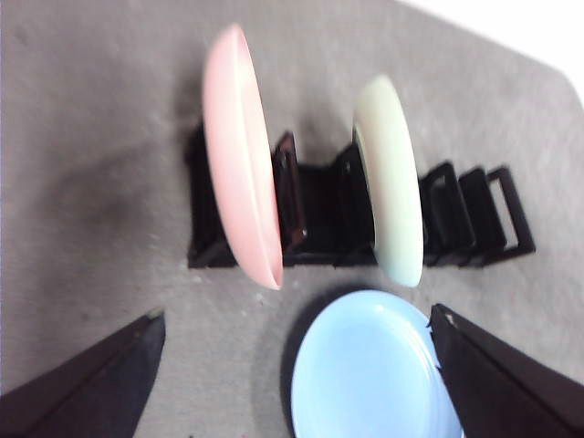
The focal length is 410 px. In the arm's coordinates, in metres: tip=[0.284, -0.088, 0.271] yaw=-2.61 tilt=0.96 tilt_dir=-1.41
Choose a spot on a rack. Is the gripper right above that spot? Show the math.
Rack: at (315, 205)
Going straight down, the gripper lands at: (148, 402)
Error right in the image ≈ 0.138 m
Error up in the image ≈ 0.202 m
Image right, in the arm's axes = (cos(yaw), sin(yaw)) = (cos(-2.61), sin(-2.61)) = (-0.862, -0.507)
Image up, in the arm's axes = (-sin(yaw), cos(yaw)) = (0.507, -0.862)
Move = error right × image right + error up × image up = 0.138 × (-0.862, -0.507) + 0.202 × (0.507, -0.862) = (-0.017, -0.244) m
Target = tip + move = (0.284, -0.088) + (-0.017, -0.244) = (0.267, -0.332) m
Length of the move = √((-0.017)² + (-0.244)²) = 0.245 m
Lined up (within 0.02 m)? 0.245 ≥ 0.02, so no
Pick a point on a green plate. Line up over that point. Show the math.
Green plate: at (391, 178)
Going straight down, the gripper lands at: (148, 402)
Error right in the image ≈ 0.124 m
Error up in the image ≈ 0.145 m
Image right, in the arm's axes = (cos(yaw), sin(yaw)) = (cos(-2.61), sin(-2.61)) = (-0.862, -0.507)
Image up, in the arm's axes = (-sin(yaw), cos(yaw)) = (0.507, -0.862)
Move = error right × image right + error up × image up = 0.124 × (-0.862, -0.507) + 0.145 × (0.507, -0.862) = (-0.033, -0.188) m
Target = tip + move = (0.284, -0.088) + (-0.033, -0.188) = (0.251, -0.276) m
Length of the move = √((-0.033)² + (-0.188)²) = 0.191 m
Lined up already (within 0.02 m)? 0.191 ≥ 0.02, so no
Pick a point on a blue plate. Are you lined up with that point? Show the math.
Blue plate: at (370, 370)
Going straight down, the gripper lands at: (148, 402)
Error right in the image ≈ 0.210 m
Error up in the image ≈ 0.039 m
Image right, in the arm's axes = (cos(yaw), sin(yaw)) = (cos(-2.61), sin(-2.61)) = (-0.862, -0.507)
Image up, in the arm's axes = (-sin(yaw), cos(yaw)) = (0.507, -0.862)
Move = error right × image right + error up × image up = 0.210 × (-0.862, -0.507) + 0.039 × (0.507, -0.862) = (-0.161, -0.140) m
Target = tip + move = (0.284, -0.088) + (-0.161, -0.140) = (0.123, -0.228) m
Length of the move = √((-0.161)² + (-0.140)²) = 0.213 m
Lined up (within 0.02 m)? 0.213 ≥ 0.02, so no
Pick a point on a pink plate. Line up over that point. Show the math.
Pink plate: at (239, 155)
Going straight down, the gripper lands at: (148, 402)
Error right in the image ≈ 0.004 m
Error up in the image ≈ 0.124 m
Image right, in the arm's axes = (cos(yaw), sin(yaw)) = (cos(-2.61), sin(-2.61)) = (-0.862, -0.507)
Image up, in the arm's axes = (-sin(yaw), cos(yaw)) = (0.507, -0.862)
Move = error right × image right + error up × image up = 0.004 × (-0.862, -0.507) + 0.124 × (0.507, -0.862) = (0.059, -0.109) m
Target = tip + move = (0.284, -0.088) + (0.059, -0.109) = (0.343, -0.197) m
Length of the move = √(0.059² + (-0.109)²) = 0.124 m
Lined up already (within 0.02 m)? 0.124 ≥ 0.02, so no
